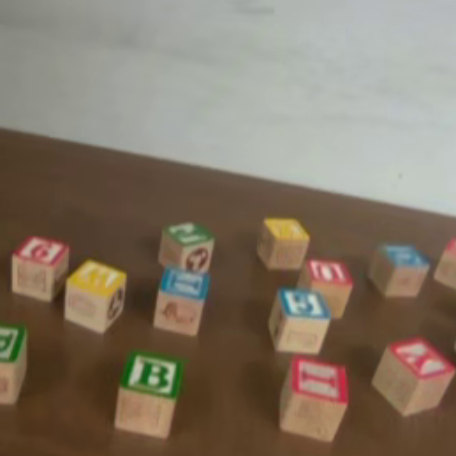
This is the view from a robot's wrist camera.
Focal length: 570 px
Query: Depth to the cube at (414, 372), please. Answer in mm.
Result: 333
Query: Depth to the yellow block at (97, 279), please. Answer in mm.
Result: 373
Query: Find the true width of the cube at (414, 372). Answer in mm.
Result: 45
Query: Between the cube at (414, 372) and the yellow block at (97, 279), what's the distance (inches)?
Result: 7.9
